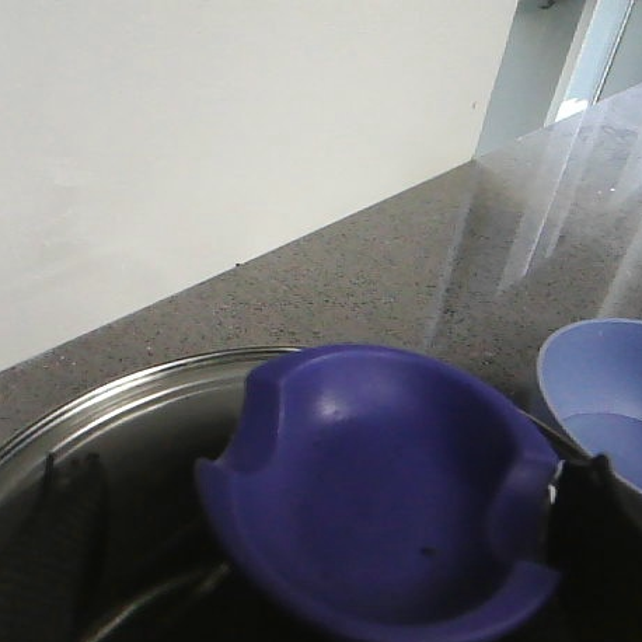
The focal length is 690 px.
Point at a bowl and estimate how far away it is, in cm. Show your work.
Location: (373, 494)
Edge pixels: (242, 414), (551, 592)
Size in pixels = sqrt((551 - 242)**2 + (592 - 414)**2) = 357 px
Real size ~ 5.8 cm
Distance = focal length * real size / size in pixels = 690 * 5.8 / 357 = 11.2 cm
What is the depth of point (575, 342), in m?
0.388
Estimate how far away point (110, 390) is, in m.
0.180
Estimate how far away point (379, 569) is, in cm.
11.1
